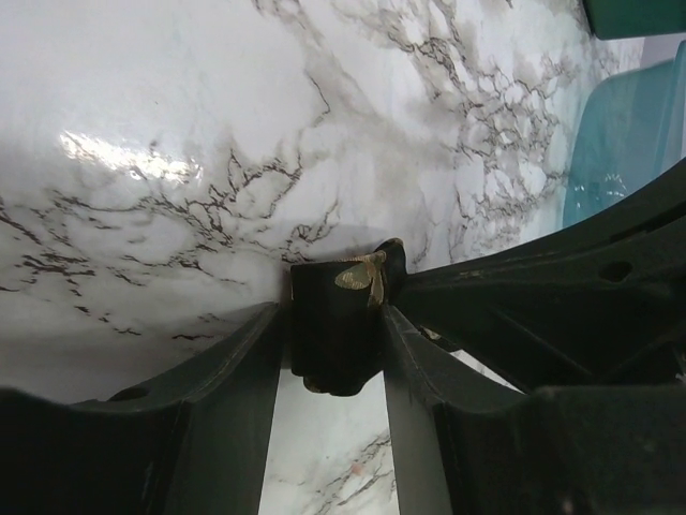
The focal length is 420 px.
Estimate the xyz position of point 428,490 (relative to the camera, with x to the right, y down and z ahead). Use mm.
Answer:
(13, 36, 66)

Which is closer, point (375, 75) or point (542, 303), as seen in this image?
point (542, 303)

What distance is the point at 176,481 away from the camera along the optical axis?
0.060m

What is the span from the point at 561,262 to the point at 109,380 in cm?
14.6

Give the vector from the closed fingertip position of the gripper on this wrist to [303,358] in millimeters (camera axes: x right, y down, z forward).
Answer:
(-9, 16, 2)

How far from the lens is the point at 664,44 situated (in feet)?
2.375

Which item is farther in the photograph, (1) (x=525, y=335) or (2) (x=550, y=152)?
(2) (x=550, y=152)

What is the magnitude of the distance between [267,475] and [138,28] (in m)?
0.156

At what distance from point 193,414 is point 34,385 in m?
0.062

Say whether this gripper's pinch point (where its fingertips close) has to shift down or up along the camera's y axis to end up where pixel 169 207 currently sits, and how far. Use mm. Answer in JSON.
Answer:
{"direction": "up", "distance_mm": 34}

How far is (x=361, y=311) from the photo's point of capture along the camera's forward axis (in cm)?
14.9

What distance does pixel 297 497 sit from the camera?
180mm

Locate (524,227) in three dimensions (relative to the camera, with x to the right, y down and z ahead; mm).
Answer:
(151, -29, 354)

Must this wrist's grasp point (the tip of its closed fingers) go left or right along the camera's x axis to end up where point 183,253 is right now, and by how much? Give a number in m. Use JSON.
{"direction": "left", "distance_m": 0.041}

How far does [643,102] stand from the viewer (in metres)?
0.382

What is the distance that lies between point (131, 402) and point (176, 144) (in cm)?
7.5

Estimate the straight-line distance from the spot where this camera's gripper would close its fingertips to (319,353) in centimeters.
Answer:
1.4

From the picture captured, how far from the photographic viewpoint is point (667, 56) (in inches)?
28.24

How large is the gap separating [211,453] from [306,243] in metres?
0.098

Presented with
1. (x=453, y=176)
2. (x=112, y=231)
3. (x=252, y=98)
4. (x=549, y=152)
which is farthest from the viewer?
(x=549, y=152)

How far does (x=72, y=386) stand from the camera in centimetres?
10.5

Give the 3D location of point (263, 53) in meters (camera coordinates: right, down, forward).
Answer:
(-0.026, -0.067, 0.133)

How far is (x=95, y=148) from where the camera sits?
10.1 cm

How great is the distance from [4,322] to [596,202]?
0.466 metres

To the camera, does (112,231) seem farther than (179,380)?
Yes

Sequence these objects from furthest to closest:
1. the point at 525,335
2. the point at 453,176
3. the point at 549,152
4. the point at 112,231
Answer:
the point at 549,152
the point at 453,176
the point at 525,335
the point at 112,231

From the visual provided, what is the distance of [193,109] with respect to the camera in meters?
0.118
